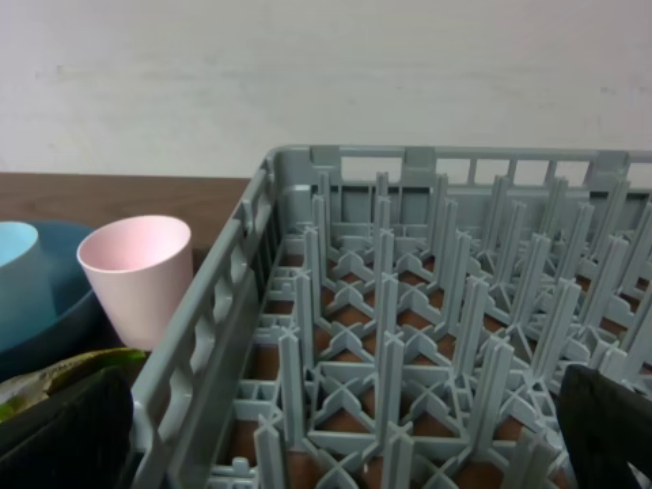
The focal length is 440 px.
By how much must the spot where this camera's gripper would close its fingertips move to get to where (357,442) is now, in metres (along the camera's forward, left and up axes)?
(0.157, -0.017, -0.079)

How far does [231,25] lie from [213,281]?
39.8 cm

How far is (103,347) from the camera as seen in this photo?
0.34 meters

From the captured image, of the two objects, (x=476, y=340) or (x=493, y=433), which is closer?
(x=493, y=433)

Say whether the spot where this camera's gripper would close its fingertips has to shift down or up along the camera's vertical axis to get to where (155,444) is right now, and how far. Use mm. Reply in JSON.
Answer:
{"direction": "down", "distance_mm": 48}

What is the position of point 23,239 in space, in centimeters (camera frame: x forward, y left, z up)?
(32.1, 21.8, 0.3)

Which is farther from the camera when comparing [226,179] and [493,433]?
[226,179]

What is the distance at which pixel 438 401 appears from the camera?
271 mm

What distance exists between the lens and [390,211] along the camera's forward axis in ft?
1.43

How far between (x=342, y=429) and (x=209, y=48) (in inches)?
18.81

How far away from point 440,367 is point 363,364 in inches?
2.05

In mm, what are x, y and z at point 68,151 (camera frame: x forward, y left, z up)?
(639, 371, 134)

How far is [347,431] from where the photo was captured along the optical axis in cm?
26.7

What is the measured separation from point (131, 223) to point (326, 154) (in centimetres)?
18.8

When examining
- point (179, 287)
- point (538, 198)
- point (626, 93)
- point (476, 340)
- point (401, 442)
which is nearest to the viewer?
point (401, 442)

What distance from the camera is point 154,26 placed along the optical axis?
0.54 meters

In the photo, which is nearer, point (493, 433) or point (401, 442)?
point (401, 442)

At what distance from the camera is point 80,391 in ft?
0.28

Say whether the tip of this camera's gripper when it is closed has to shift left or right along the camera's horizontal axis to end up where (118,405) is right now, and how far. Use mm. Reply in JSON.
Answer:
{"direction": "left", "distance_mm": 47}

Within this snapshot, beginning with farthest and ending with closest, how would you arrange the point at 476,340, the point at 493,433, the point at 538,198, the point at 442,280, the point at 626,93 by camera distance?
1. the point at 626,93
2. the point at 538,198
3. the point at 442,280
4. the point at 476,340
5. the point at 493,433

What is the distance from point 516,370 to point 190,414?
211 mm

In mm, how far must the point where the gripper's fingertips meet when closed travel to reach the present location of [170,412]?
144

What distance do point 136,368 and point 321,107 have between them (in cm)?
39.8

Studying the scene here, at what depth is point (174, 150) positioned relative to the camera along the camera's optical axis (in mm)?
620

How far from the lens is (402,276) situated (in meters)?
0.41

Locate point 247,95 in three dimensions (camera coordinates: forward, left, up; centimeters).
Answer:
(56.9, 10.0, 19.2)

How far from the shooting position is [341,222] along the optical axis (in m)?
0.45
